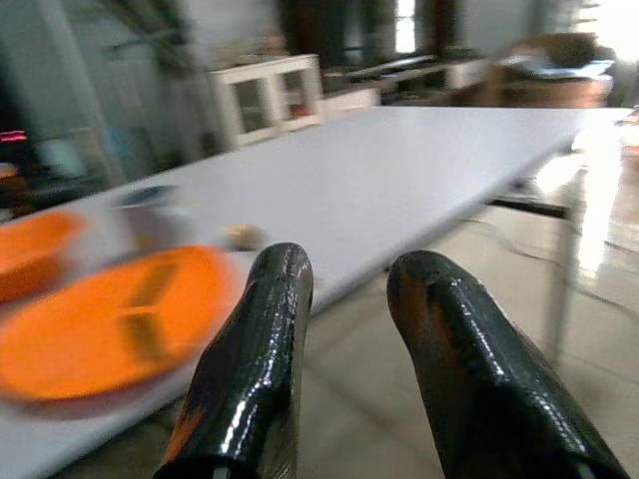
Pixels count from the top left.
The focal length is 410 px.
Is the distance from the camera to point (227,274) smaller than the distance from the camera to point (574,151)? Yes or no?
Yes.
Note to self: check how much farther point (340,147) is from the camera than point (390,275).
The distance from the camera to point (340,147) exceeds that to point (390,275) by 77 cm.
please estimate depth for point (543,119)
The camera depth at point (543,119) is 85 cm.
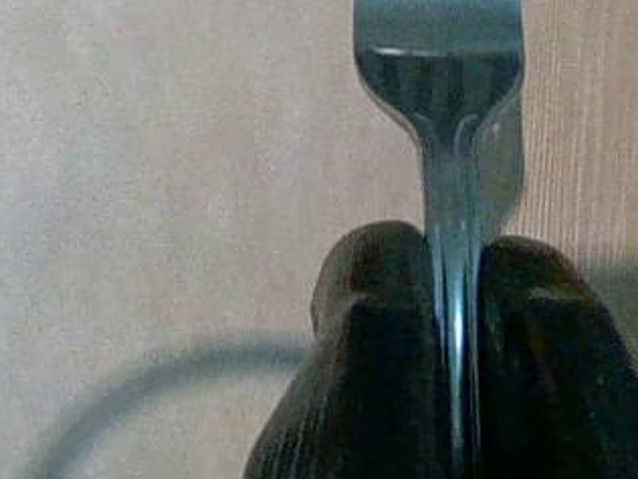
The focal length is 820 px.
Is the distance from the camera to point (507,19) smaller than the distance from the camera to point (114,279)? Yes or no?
Yes.
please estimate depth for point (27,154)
The camera depth at point (27,154) is 21 cm.
